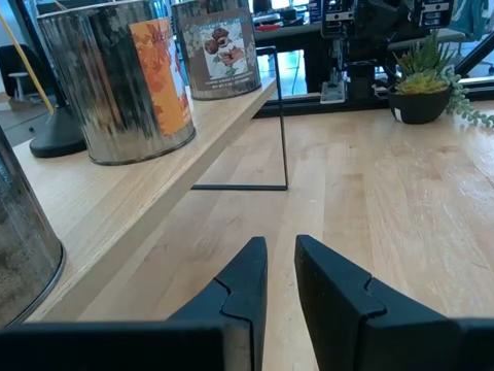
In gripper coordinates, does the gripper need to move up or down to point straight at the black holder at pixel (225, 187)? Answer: down
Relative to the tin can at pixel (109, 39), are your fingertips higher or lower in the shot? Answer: lower
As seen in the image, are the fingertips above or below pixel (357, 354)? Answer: above
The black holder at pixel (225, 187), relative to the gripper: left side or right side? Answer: left
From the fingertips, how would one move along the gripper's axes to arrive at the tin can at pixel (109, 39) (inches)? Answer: 3.2 left / 2.7 up / 3.6 forward
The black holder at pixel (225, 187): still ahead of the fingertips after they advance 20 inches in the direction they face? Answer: no
